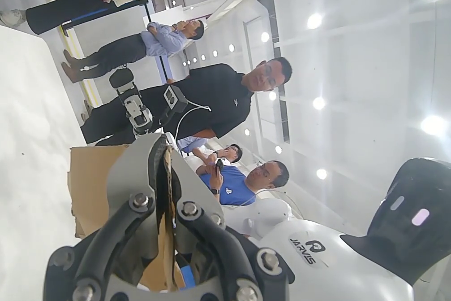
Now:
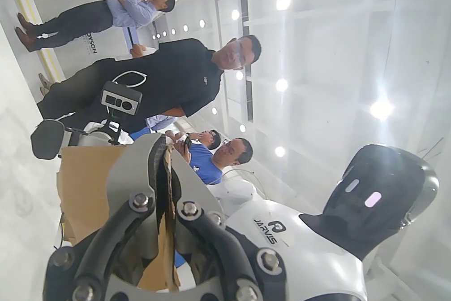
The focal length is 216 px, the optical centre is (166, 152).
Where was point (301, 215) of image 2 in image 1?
[342, 236]
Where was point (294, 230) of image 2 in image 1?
[335, 251]
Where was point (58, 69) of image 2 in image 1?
[97, 97]
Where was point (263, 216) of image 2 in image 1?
[300, 236]
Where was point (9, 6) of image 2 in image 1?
[56, 44]
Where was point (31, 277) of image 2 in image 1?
hidden
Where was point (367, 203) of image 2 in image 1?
[414, 221]
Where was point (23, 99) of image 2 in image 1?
[70, 122]
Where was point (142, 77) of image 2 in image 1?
[172, 100]
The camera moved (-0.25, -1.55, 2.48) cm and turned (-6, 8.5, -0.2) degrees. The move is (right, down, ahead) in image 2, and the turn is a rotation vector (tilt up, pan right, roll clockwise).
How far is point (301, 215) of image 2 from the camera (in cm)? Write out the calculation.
Same point in image 1: (342, 236)
Lens distortion: too large to triangulate
Depth ≈ 49.8 cm
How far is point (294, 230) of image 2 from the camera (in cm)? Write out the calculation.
Same point in image 1: (335, 251)
Lens distortion: too large to triangulate
Depth ≈ 44.4 cm
